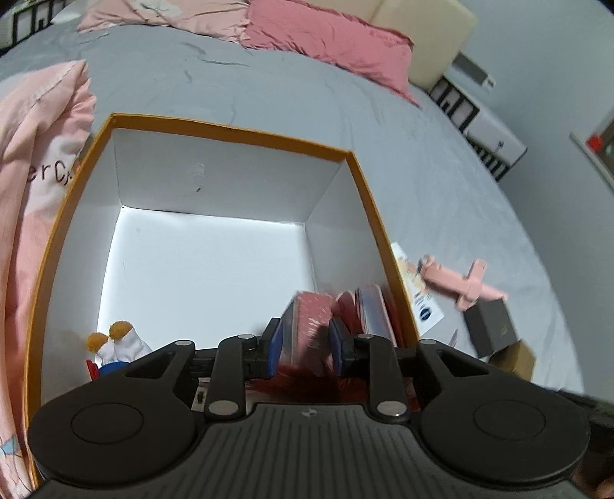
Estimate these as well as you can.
Is the spot at (407, 96) further away from the camera than the spot at (141, 232)? (yes/no)
Yes
How far is the spot at (468, 147) beyond the spot at (365, 220) as seen from the camera, in mm? No need to be exact.
~678 millimetres
Am I right that the spot at (286, 178) is closer to the camera than the spot at (399, 120), or not? (yes/no)
Yes
I'm wondering how far the spot at (286, 178) is from the spot at (468, 147). [mm] No need to be exact.
~956 millimetres
